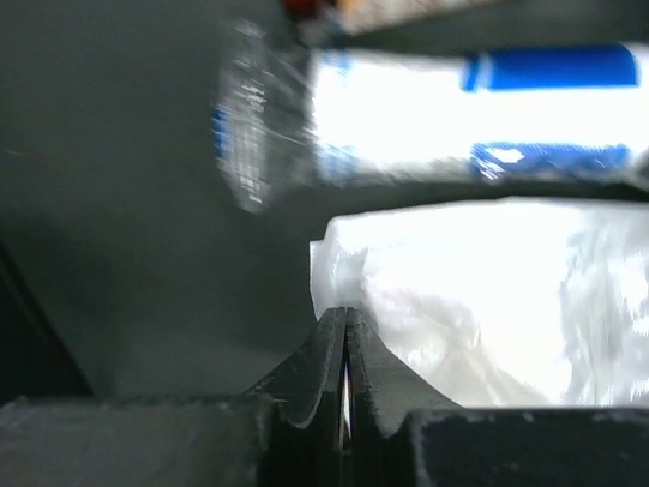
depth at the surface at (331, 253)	145 mm
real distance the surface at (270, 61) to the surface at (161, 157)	47 mm
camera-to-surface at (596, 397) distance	147 mm
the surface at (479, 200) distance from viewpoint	139 mm
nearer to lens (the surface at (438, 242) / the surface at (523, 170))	the surface at (523, 170)
